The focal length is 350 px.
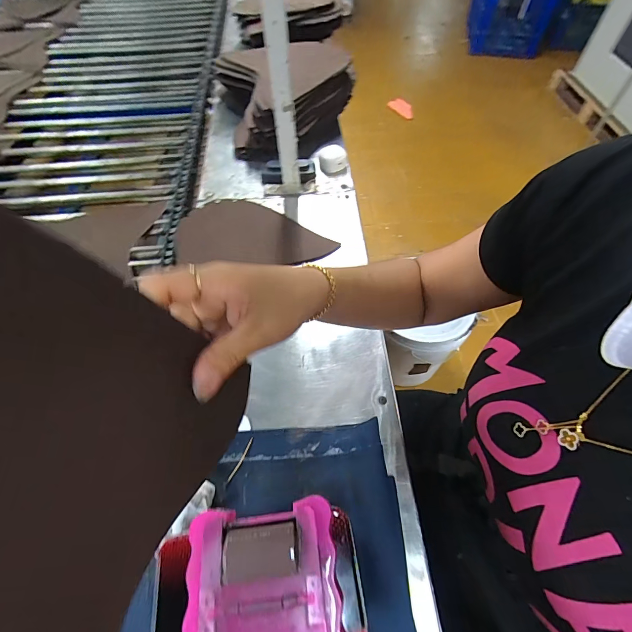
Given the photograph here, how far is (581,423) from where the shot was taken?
20.6 centimetres

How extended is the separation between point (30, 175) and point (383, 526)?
35.96 inches

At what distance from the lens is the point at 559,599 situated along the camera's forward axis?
0.207 m

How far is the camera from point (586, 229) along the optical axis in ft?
0.713

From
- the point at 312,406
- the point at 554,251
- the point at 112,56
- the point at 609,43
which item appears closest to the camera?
the point at 554,251

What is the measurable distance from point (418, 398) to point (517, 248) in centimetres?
43.1

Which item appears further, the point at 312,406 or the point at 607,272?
the point at 312,406

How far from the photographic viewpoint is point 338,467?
0.399m

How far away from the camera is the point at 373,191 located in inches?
69.76

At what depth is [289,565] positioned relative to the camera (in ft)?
0.825

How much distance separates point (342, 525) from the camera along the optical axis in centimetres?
29.3

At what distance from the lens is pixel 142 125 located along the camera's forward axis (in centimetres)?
83.4

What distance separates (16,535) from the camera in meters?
0.502

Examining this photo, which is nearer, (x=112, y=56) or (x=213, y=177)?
(x=213, y=177)

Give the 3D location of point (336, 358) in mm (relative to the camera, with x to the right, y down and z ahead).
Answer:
(29, 60, 488)

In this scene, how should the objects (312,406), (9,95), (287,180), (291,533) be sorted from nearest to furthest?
(291,533) < (312,406) < (287,180) < (9,95)

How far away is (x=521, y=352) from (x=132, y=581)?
0.625m

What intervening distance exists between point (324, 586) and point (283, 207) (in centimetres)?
57.8

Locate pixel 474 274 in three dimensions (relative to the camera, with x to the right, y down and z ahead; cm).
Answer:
(16.2, -4.2, 35.5)

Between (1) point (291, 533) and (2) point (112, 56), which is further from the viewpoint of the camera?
(2) point (112, 56)

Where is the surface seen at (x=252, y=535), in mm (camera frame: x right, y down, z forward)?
(-48, 167, 267)

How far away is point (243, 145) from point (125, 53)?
729mm

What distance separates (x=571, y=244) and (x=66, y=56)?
146.6cm
